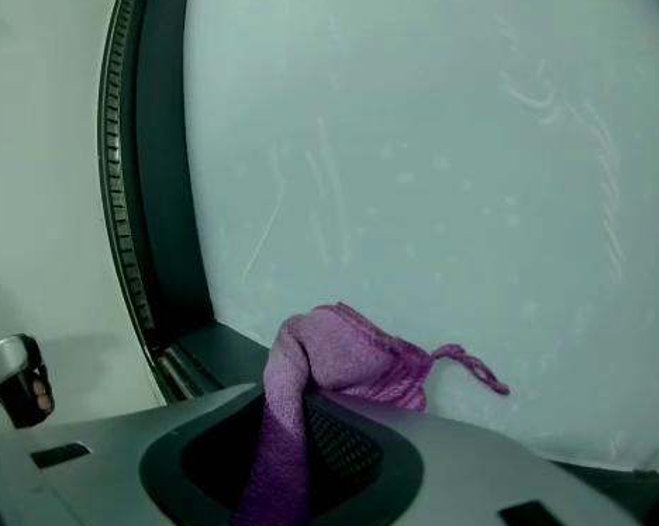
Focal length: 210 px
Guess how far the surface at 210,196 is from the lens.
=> 0.173 metres.
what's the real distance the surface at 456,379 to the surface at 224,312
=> 0.209 metres.
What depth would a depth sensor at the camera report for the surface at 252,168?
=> 0.134 metres.
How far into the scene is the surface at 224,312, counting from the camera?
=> 0.204 metres.
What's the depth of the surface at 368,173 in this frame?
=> 0.093 metres.
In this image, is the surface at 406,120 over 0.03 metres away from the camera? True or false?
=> True.
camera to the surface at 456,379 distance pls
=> 0.086 metres.
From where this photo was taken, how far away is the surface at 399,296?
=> 0.097 metres.
